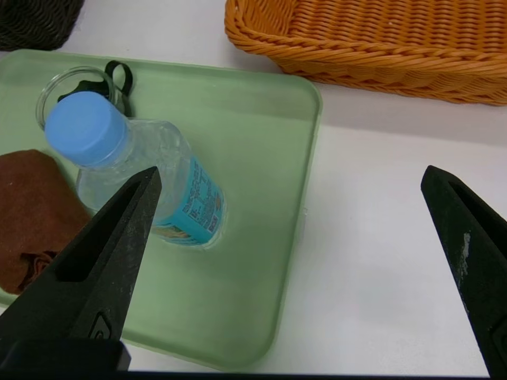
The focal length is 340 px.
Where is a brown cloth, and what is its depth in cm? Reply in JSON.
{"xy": [10, 194], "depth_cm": 27.8}
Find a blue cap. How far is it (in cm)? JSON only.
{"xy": [85, 130], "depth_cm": 14.8}
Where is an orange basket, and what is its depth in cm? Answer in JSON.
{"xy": [453, 69], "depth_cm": 23.2}
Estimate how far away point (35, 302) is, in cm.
6.6
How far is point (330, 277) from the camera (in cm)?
28.1
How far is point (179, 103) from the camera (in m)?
0.354
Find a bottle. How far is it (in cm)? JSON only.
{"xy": [115, 145], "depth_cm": 15.6}
